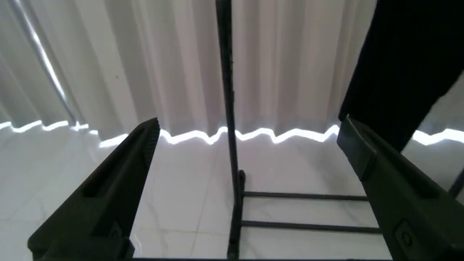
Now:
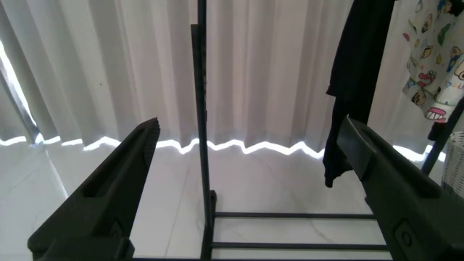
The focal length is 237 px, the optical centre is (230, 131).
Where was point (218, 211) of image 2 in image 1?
[247, 190]
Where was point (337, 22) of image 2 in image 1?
out of view
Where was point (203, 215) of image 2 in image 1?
[232, 195]
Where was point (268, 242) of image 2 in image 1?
[297, 223]
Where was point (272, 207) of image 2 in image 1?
[302, 188]
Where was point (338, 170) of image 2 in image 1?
hidden
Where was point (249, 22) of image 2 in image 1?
out of view
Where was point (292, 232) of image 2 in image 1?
[322, 213]
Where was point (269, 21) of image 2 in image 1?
out of view
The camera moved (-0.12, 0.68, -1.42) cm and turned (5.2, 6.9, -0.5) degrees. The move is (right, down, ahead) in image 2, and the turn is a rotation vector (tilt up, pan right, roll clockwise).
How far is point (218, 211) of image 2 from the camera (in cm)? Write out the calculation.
Match in image 1: (247, 190)
Lens distortion: small
Corrected for the turn = (247, 190) rotated by (-5.2, -6.9, 0.5) degrees = (218, 213)
Parallax in y = 213 - 211 = 2 px, too small to triangulate
Estimated depth ~ 102.9 cm
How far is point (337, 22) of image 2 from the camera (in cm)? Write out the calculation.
Match in image 1: out of view, so can't triangulate
Estimated depth ~ 100.3 cm
